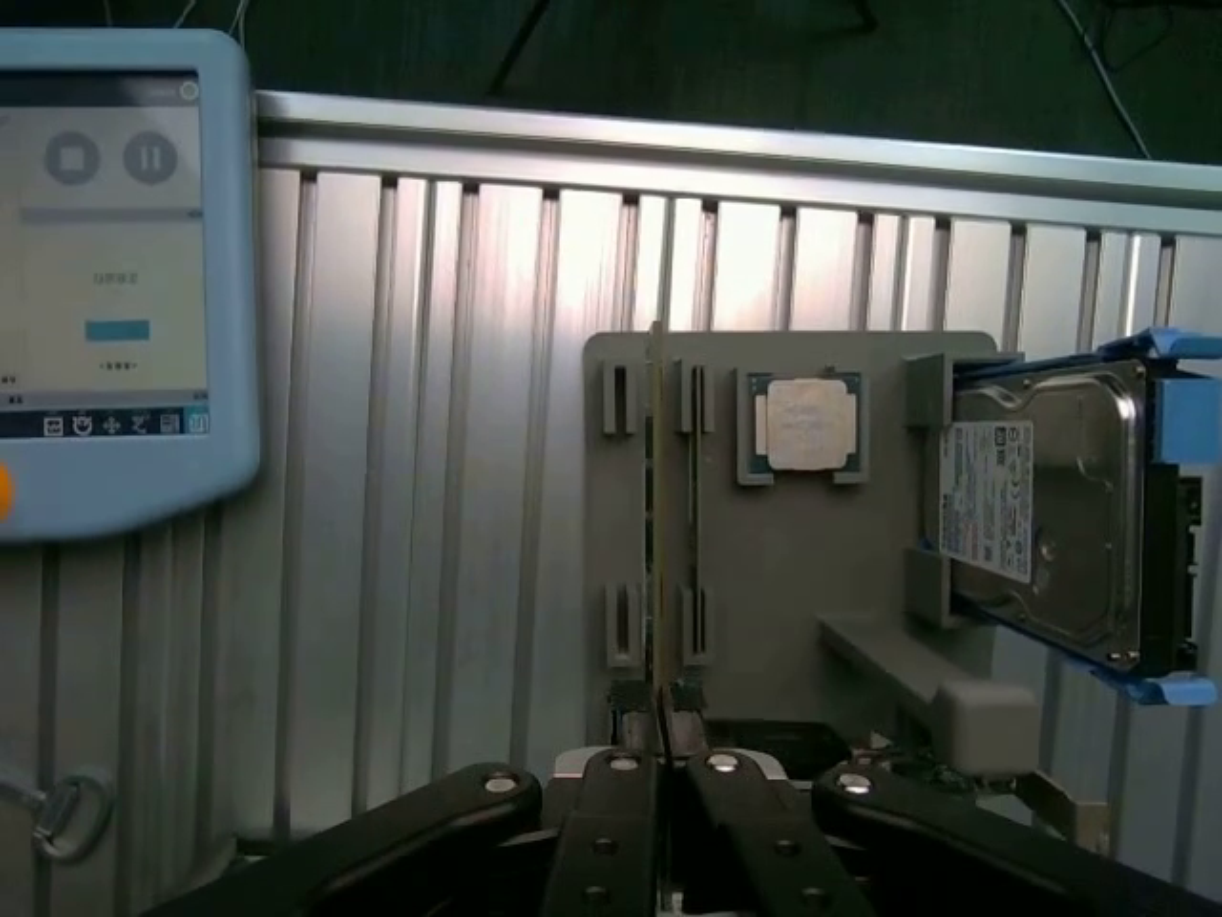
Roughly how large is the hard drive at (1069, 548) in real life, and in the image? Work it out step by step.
Real size ~ 10.3 cm
Opposite edges: (1069, 362), (1069, 652)
Size in pixels = 652 - 362 = 290 px
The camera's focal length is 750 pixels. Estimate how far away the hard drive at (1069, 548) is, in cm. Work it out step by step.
Distance = focal length * real size / size in pixels = 750 * 10.3 / 290 = 26.6 cm
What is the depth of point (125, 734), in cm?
37.6
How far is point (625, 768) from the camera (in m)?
0.108
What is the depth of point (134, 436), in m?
0.339
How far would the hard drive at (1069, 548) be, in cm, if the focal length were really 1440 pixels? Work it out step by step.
Distance = focal length * real size / size in pixels = 1440 * 10.3 / 290 = 51.1 cm
